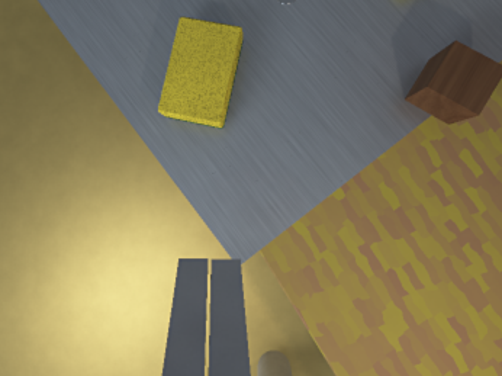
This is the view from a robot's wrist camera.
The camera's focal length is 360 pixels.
Give the horizontal offset in the image from the fingertips to the block at [456, 83]. Use cm. A rough figure will do.

22 right

How much does the wrist need to advance for the fingertips to be even with the block at [456, 83] (cm)? A rough figure will do.

22

Should you shift left or right to be lined up with the spot at pixel [312, 89]?

right

What advance is still needed to bring the fingertips level with the sponge at [200, 71] (cm)? A rough figure will do.

27

What is the two-direction offset between the gripper axis and the spot at pixel [317, 311] (cm)? A rough figure will do.

10 right; 21 down

